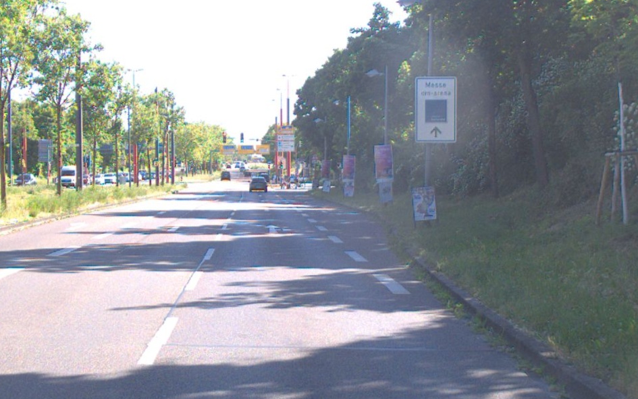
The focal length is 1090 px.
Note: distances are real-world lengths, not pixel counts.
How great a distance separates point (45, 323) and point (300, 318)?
2.75 meters

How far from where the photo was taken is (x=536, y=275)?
47.3 feet

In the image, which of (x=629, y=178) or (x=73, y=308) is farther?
(x=629, y=178)

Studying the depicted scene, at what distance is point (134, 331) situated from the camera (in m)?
10.6

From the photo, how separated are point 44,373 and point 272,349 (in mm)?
2271

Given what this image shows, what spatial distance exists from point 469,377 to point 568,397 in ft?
2.85

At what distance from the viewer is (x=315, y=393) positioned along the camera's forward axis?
7807mm

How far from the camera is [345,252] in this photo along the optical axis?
2282 centimetres

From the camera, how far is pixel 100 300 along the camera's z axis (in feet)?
43.5

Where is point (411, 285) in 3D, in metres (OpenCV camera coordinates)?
(1.33, 1.18, 15.98)

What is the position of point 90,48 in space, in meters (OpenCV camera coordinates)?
(-9.14, -5.75, 43.14)

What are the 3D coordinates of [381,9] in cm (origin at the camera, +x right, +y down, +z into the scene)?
(296, -854, 5145)

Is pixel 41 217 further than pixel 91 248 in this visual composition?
Yes

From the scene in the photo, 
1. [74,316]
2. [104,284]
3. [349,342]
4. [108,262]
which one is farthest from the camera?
[108,262]

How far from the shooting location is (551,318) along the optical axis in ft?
35.4

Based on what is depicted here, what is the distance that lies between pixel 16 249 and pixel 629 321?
48.9 feet

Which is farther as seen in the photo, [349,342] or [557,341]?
[349,342]

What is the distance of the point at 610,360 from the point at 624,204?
1118cm

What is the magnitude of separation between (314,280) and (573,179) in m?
10.2

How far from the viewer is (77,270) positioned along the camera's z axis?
683 inches

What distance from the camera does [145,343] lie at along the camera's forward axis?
9.89m

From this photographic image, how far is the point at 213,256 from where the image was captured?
69.1 ft

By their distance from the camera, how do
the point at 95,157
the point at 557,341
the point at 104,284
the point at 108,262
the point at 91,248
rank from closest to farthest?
1. the point at 557,341
2. the point at 104,284
3. the point at 108,262
4. the point at 91,248
5. the point at 95,157
